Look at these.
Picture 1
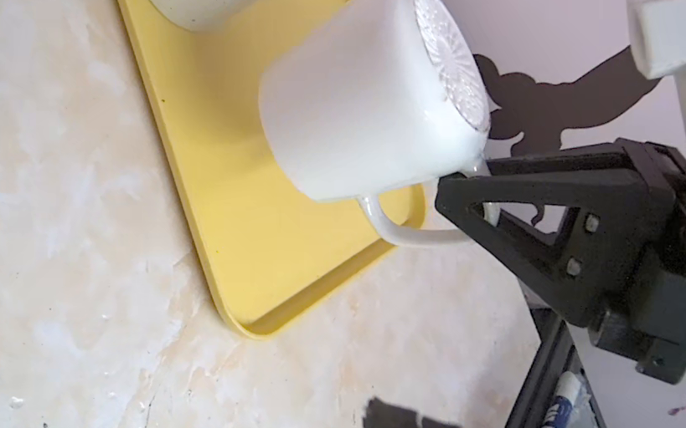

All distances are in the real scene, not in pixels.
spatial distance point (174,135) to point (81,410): 150 mm
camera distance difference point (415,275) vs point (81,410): 275 mm
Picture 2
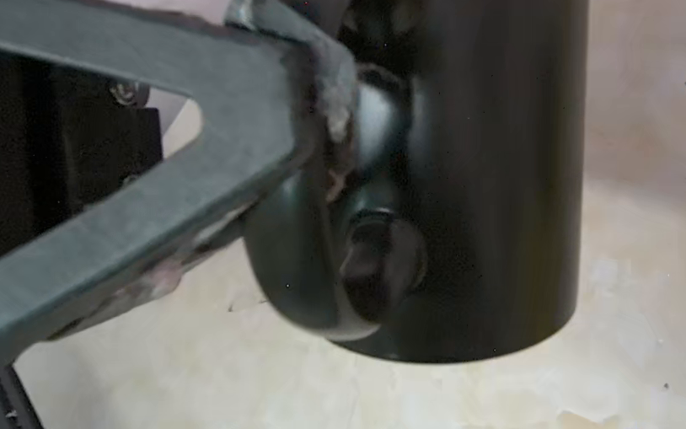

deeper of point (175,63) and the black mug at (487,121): the black mug at (487,121)
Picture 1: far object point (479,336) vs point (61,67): point (479,336)
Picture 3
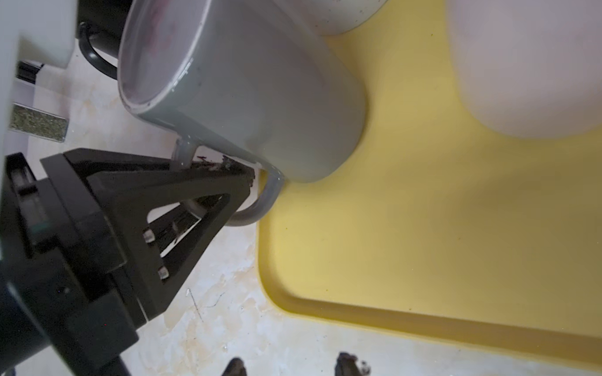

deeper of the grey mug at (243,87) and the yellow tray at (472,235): the yellow tray
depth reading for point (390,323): 164 mm
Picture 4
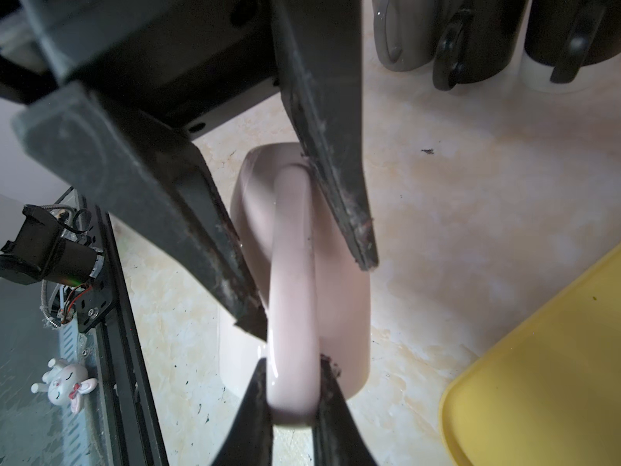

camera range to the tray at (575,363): 195 mm
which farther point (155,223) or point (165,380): point (165,380)
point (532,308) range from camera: 216 mm
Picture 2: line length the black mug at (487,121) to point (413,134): 16 mm
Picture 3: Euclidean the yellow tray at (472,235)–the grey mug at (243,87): 132 mm
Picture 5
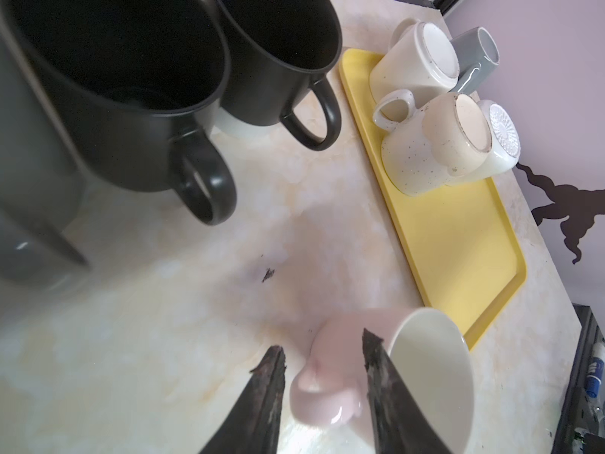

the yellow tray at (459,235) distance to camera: 355 mm
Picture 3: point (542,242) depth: 140 mm
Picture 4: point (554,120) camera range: 264 mm
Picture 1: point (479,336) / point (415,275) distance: 114 mm
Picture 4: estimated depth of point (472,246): 246 mm
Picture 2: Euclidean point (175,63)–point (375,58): 49 mm
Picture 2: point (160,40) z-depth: 82 mm
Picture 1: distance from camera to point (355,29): 273 mm
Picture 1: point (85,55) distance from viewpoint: 283 mm
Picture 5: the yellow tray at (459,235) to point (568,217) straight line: 385 mm
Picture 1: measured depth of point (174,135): 323 mm
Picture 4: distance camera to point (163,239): 68 mm
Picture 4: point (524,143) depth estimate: 265 mm
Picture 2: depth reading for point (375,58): 119 mm
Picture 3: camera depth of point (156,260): 132 mm
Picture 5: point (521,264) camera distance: 408 mm
